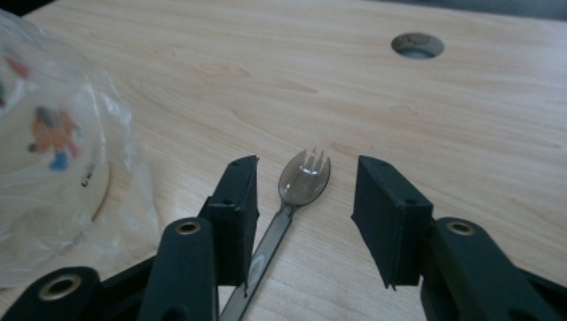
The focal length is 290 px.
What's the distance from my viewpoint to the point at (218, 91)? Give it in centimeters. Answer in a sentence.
Its depth is about 27.0 centimetres.
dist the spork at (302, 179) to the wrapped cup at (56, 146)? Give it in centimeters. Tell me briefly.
~14.6 centimetres
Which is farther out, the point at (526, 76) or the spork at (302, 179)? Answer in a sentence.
The farther one is the point at (526, 76).
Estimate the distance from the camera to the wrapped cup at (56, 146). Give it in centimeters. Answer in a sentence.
The camera is 16.5 centimetres from the wrapped cup at (56, 146).
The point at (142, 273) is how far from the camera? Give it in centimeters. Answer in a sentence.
Its depth is about 6.3 centimetres.
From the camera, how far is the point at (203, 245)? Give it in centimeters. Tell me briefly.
Roughly 6.2 centimetres from the viewpoint.
